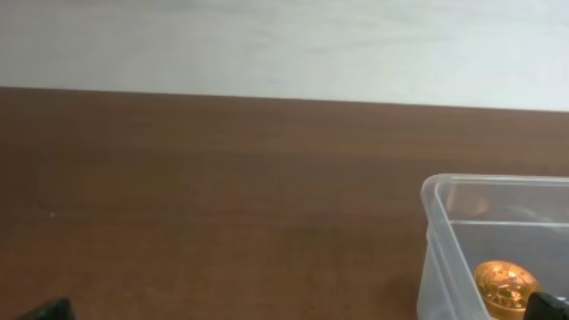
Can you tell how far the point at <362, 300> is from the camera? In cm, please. 31.9
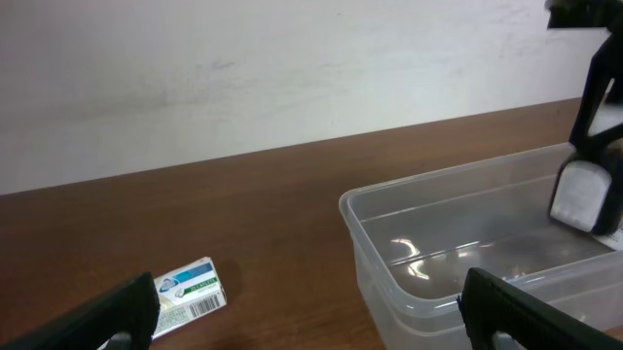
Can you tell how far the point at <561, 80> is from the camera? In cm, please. 66.9
